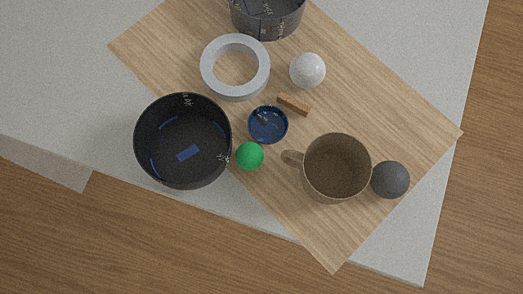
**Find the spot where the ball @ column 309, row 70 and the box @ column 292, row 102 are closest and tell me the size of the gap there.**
2.1 centimeters

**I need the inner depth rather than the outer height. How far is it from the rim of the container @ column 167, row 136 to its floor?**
6.8 centimeters

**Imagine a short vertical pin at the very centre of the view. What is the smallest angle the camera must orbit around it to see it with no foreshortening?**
73 degrees

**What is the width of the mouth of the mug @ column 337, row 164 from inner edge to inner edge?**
9.0 centimeters

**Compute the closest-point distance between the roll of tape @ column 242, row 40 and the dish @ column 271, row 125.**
2.3 centimeters

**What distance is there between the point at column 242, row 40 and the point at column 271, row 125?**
14.7 centimeters

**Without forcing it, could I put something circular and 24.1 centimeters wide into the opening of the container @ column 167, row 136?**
no

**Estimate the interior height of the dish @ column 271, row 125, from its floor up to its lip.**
1.4 centimeters

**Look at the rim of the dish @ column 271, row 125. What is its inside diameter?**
5.9 centimeters

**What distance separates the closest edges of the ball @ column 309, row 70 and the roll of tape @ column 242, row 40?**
3.1 centimeters

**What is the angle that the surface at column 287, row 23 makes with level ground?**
87 degrees

